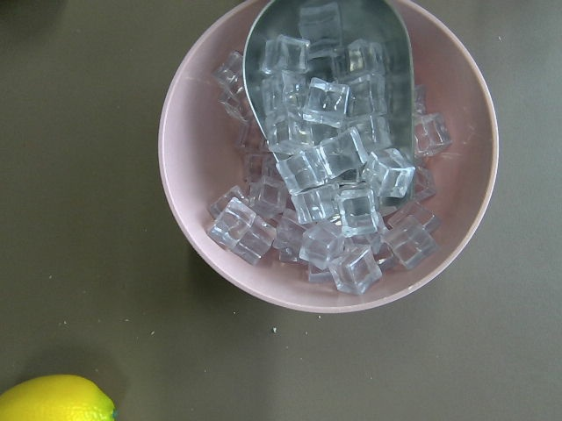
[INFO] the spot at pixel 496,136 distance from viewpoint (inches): 9.4
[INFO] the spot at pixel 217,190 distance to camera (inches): 12.0
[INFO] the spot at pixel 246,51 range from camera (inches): 9.7
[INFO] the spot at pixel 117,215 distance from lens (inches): 13.6
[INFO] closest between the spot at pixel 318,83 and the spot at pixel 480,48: spot at pixel 318,83
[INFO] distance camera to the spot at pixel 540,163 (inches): 13.3
